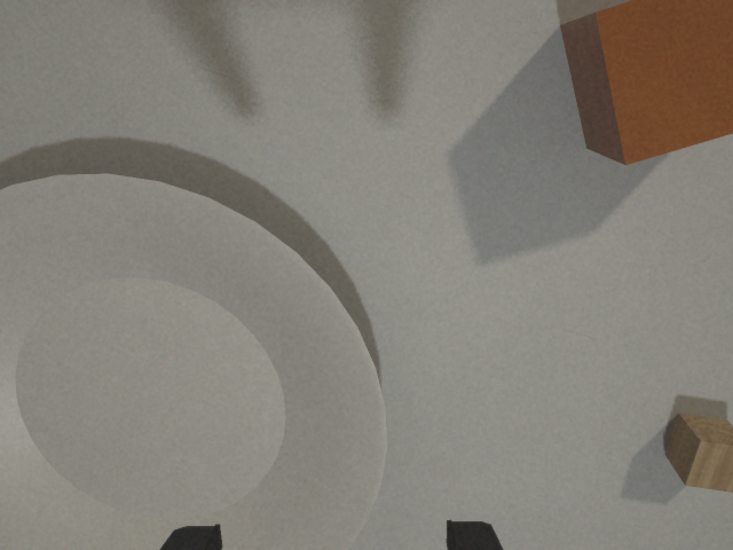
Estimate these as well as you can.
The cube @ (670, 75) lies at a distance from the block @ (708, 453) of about 14.0 centimetres.
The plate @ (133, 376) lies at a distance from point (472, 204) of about 14.8 centimetres.
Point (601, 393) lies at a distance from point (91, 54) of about 22.4 centimetres.
